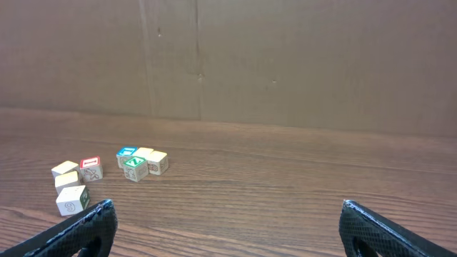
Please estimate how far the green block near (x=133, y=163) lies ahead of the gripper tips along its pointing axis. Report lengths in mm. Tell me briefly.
Approx. 267 mm.

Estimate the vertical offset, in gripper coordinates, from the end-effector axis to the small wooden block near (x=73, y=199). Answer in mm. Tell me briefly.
Move 156 mm down.

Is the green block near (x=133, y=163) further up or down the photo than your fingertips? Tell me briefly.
In the photo, the green block near (x=133, y=163) appears further up.

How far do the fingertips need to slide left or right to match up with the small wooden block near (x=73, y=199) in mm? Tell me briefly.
Looks like 217 mm left.

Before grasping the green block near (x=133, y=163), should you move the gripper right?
Nope.

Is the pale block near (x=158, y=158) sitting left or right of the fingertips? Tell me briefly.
Easy: left.

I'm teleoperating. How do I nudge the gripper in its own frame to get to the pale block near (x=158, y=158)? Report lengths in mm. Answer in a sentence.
The gripper should go 126 mm left, 153 mm down and 285 mm forward.

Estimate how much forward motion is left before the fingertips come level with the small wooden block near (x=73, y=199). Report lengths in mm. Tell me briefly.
Around 179 mm forward.

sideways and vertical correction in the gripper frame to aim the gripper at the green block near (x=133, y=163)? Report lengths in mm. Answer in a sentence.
It's 163 mm left and 152 mm down in the gripper's frame.

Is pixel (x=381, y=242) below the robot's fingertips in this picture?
Yep.

